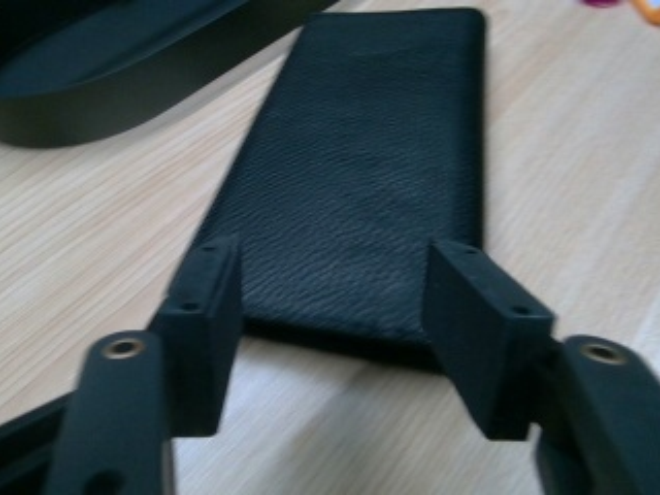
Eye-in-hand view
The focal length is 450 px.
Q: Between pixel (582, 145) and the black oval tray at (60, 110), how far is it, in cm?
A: 23.1
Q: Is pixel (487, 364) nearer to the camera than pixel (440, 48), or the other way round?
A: pixel (487, 364)
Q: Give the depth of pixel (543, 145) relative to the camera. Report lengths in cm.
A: 19.4
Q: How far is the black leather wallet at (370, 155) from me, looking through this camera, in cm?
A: 17.4
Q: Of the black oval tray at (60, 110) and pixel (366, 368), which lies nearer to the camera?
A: pixel (366, 368)
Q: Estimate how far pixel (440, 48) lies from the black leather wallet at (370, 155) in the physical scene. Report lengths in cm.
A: 8.1
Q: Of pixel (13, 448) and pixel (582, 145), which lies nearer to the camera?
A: pixel (13, 448)
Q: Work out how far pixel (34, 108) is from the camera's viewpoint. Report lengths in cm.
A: 19.7
